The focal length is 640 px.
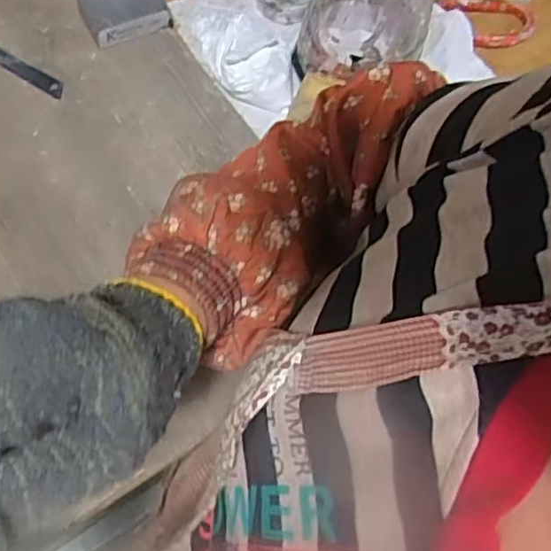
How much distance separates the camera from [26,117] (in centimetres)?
50.5

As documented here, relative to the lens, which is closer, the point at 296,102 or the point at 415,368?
the point at 415,368

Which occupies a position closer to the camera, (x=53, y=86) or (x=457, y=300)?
(x=457, y=300)

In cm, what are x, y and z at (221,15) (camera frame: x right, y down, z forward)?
(-5.0, -24.1, 57.9)

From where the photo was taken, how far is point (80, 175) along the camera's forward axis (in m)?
0.492

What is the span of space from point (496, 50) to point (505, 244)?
0.462m

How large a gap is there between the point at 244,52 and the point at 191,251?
0.316 metres

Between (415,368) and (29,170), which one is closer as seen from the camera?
(415,368)

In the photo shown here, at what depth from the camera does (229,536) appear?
0.952 feet

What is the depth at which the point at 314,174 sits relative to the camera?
0.352m

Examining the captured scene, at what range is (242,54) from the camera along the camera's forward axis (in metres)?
0.555

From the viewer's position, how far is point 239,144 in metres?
0.530

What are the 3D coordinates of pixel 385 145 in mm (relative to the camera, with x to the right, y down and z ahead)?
(52, -63, 317)

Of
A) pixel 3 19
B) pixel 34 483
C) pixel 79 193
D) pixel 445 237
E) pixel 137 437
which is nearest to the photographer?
pixel 34 483

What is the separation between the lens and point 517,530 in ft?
0.656

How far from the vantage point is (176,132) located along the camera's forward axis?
0.523 metres

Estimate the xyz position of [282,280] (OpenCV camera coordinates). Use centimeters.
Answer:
(0.2, 0.2, 31.3)

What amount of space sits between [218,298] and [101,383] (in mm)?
86

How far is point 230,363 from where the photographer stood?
1.109 feet

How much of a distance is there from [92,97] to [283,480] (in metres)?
0.377

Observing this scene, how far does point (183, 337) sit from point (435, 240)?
0.352 feet

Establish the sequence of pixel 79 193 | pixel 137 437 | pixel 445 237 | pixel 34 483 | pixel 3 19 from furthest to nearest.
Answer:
pixel 3 19 > pixel 79 193 > pixel 445 237 > pixel 137 437 > pixel 34 483

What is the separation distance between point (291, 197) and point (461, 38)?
0.381 m
